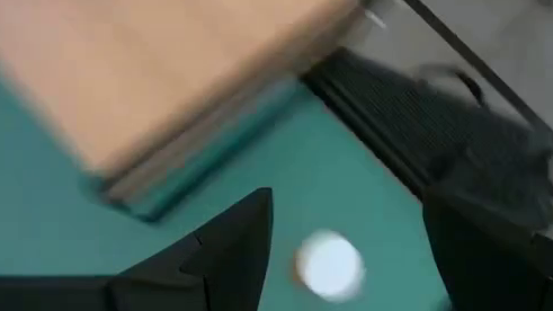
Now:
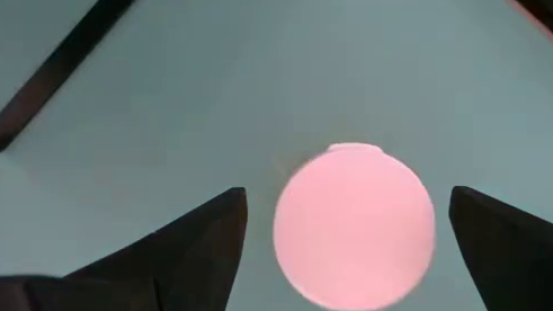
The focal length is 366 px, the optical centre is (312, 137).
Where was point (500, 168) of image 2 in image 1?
[394, 260]
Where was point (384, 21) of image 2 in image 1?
[343, 183]
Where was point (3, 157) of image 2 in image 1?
[155, 226]
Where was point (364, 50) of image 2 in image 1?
[333, 195]
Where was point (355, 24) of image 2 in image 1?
[330, 183]
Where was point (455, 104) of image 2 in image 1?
[374, 226]
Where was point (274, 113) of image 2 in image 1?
[289, 220]
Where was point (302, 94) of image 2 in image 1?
[303, 213]
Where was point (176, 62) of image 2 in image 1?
[247, 190]
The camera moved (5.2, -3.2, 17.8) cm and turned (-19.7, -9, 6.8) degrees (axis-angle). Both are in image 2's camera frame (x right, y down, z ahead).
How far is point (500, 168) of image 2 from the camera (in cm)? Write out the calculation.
Same point in image 1: (394, 260)
Lens distortion: small
With the camera's turn undone = (394, 260) rotated by (19.7, 9, -6.8) degrees = (459, 119)
Shift in y = 119 - 168 = -49 px
Pixels from centre = 119 - 137 = -18 px
Depth = (focal length * move down - pixels from centre * move ahead) / shift = (366 * (-3.2) - (-18) * 17.8) / (-49) = (-1171.2 - (-320.4)) / (-49) = -850.8 / (-49) = 17.4 cm
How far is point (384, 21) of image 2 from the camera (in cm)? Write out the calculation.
Same point in image 1: (343, 183)
Lens distortion: small
With the camera's turn undone = (343, 183) rotated by (19.7, 9, -6.8) degrees = (402, 47)
Shift in y = 47 - 21 = 26 px
Pixels from centre = 47 - 137 = -90 px
Depth = (focal length * move down - pixels from centre * move ahead) / shift = (366 * (-3.2) - (-90) * 17.8) / 26 = (-1171.2 - (-1602)) / 26 = 430.8 / 26 = 16.6 cm
